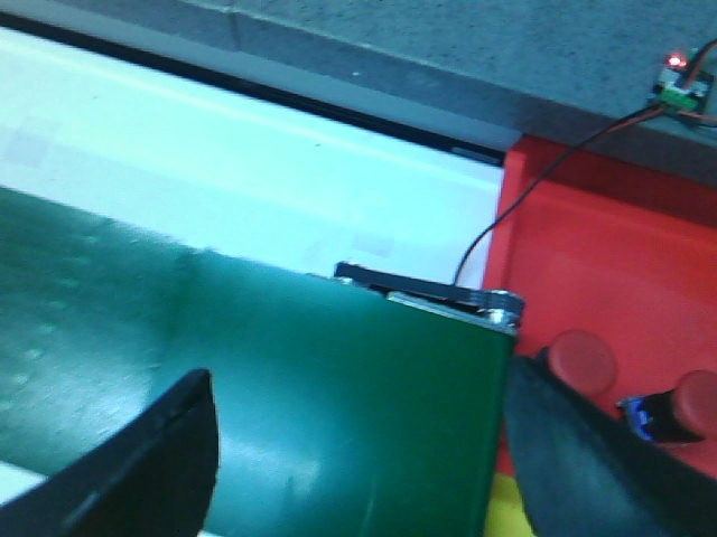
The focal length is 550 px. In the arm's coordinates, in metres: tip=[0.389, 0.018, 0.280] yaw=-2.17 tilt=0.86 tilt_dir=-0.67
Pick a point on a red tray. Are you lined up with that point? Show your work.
Red tray: pixel (608, 248)
Where the gripper would land if lowered vertically: (340, 496)
Offset right in the picture ≈ 0.207 m
Offset up in the picture ≈ 0.177 m
Picture right, in the arm's axes = (cos(yaw), sin(yaw)) = (cos(-2.17), sin(-2.17)) = (-0.564, -0.826)
Picture up, in the arm's axes = (-sin(yaw), cos(yaw)) = (0.826, -0.564)
Move = offset right × picture right + offset up × picture up = 0.207 × (-0.564, -0.826) + 0.177 × (0.826, -0.564) = (0.029, -0.271) m
New position = tip + move = (0.389, 0.018) + (0.029, -0.271) = (0.418, -0.253) m
Length of the move = √(0.029² + (-0.271)²) = 0.273 m
Lined up (within 0.02 m)? 0.273 ≥ 0.02, so no
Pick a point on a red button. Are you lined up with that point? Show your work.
Red button: pixel (580, 358)
Where the gripper would land if lowered vertically: (340, 496)
Offset right in the picture ≈ 0.134 m
Offset up in the picture ≈ 0.068 m
Picture right, in the arm's axes = (cos(yaw), sin(yaw)) = (cos(-2.17), sin(-2.17)) = (-0.564, -0.826)
Picture up, in the arm's axes = (-sin(yaw), cos(yaw)) = (0.826, -0.564)
Move = offset right × picture right + offset up × picture up = 0.134 × (-0.564, -0.826) + 0.068 × (0.826, -0.564) = (-0.019, -0.149) m
New position = tip + move = (0.389, 0.018) + (-0.019, -0.149) = (0.370, -0.131) m
Length of the move = √((-0.019)² + (-0.149)²) = 0.150 m
Lined up (within 0.02 m)? 0.150 ≥ 0.02, so no
